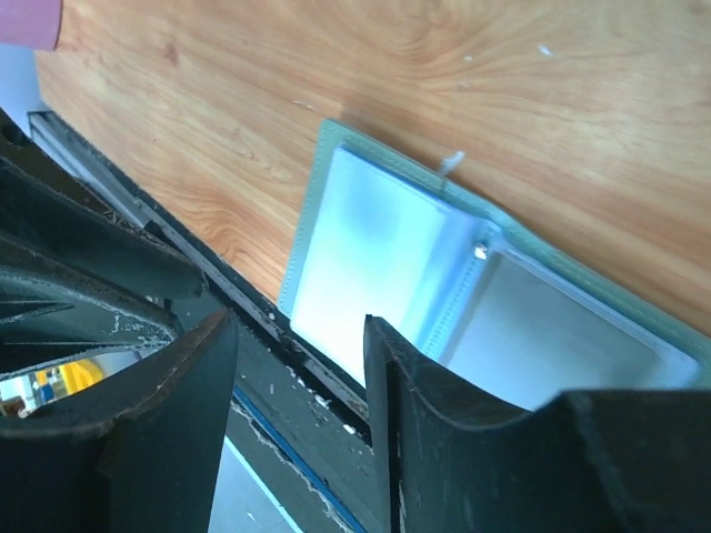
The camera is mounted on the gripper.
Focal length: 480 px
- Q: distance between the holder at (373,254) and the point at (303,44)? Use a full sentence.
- distance from the holder at (373,254) to the point at (303,44) is roughly 100 mm
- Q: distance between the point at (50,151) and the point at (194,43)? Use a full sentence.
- distance from the point at (50,151) to the point at (194,43) is roughly 408 mm
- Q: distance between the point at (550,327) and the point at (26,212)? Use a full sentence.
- distance from the point at (550,327) to the point at (26,212) is roughly 175 mm
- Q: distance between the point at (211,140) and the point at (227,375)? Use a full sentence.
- distance from the point at (211,140) to the point at (227,375) is roughly 194 mm
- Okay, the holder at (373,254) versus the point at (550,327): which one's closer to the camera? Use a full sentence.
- The holder at (373,254) and the point at (550,327) differ in depth, and the closer of them is the point at (550,327).
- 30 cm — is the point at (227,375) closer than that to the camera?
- Yes
